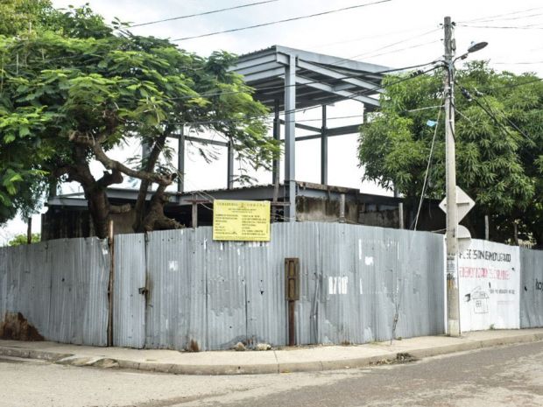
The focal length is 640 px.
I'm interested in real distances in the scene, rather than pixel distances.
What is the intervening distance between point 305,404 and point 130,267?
267 inches

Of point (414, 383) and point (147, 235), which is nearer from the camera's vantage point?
point (414, 383)

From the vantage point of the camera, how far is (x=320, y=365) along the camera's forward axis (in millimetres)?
10938

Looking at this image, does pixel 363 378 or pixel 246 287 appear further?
pixel 246 287

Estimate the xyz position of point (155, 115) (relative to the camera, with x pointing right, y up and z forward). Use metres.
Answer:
(-2.43, 1.85, 13.35)

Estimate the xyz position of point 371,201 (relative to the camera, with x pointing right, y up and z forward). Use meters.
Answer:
(3.71, 0.06, 23.58)

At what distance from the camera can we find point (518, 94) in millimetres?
19641

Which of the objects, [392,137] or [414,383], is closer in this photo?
[414,383]

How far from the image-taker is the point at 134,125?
15281mm

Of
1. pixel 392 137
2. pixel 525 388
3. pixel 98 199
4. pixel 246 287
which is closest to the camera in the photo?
pixel 525 388

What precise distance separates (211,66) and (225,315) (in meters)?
7.31

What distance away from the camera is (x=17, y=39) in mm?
14469

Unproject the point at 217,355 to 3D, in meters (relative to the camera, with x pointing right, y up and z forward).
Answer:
(-0.99, -2.79, 11.69)

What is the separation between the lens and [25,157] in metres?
13.4

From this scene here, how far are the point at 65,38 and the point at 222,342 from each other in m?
8.00

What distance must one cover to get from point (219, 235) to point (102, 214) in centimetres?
520

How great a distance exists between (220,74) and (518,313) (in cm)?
1111

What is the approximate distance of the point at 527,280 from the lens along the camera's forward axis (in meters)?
19.5

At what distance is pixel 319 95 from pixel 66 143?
12.7m

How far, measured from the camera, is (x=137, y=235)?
1333cm

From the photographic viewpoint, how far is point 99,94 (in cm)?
1296

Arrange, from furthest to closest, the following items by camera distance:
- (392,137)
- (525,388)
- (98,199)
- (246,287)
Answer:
1. (392,137)
2. (98,199)
3. (246,287)
4. (525,388)

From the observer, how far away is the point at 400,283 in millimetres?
14414
